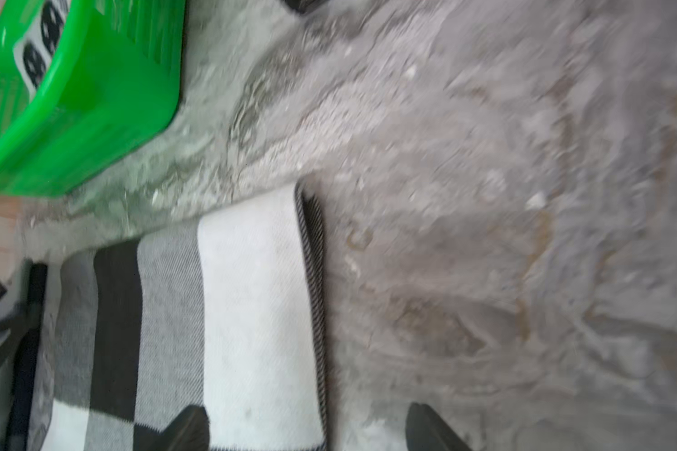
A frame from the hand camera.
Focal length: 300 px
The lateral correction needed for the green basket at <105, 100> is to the left.
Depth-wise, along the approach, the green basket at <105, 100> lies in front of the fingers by 20.1 centimeters.
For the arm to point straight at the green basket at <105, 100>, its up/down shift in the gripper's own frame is 7.8 centimeters up.
